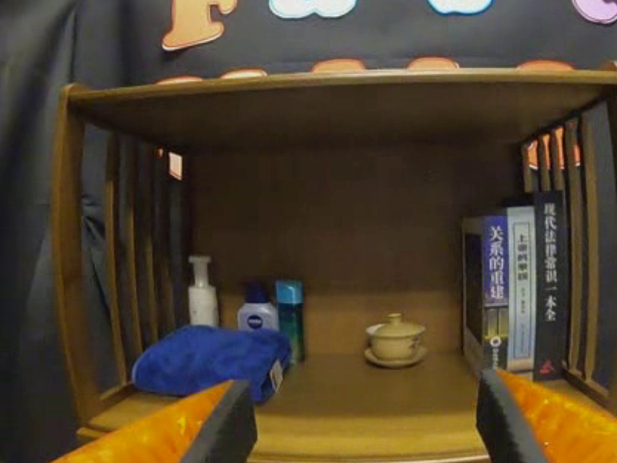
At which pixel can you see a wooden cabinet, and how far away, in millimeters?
(354, 228), 773 millimeters

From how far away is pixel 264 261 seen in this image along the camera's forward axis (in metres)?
0.800

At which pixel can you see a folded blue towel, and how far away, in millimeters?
[209,360], 591 millimeters

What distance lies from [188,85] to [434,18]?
1154mm

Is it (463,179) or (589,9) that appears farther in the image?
(589,9)

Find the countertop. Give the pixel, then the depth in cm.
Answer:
(367, 398), 58.1 cm

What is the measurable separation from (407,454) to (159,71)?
1.455 meters

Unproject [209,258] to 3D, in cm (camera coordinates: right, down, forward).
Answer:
(-15.9, 5.0, 76.7)

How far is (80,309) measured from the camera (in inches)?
18.88

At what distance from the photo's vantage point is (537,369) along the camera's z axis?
1.755 ft

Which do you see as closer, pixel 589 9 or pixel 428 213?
pixel 428 213

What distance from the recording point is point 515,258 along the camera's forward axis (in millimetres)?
539

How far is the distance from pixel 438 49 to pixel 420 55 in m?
0.059

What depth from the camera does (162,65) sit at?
145.7cm

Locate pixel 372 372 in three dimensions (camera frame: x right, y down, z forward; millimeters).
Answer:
(87, 237, 677)

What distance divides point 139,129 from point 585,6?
1.429 m

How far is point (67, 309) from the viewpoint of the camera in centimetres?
45.7

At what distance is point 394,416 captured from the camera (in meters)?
0.517

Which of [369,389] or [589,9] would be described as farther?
[589,9]

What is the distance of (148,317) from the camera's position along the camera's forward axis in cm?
66.3
